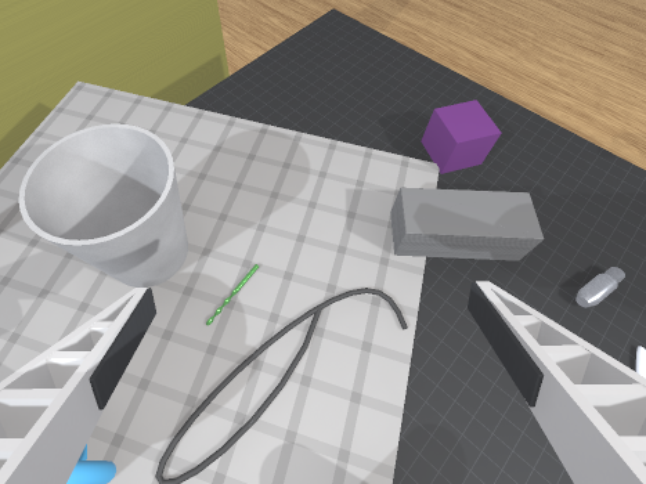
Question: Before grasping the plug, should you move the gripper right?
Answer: yes

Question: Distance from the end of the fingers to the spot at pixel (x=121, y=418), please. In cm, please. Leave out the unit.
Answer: 20.8

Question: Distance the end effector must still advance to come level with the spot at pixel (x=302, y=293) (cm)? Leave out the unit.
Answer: 15.4

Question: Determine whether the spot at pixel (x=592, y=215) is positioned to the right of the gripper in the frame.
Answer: yes

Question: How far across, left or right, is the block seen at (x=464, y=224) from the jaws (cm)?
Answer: 11.3 to the right

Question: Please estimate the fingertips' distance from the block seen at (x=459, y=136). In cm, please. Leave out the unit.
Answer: 26.5

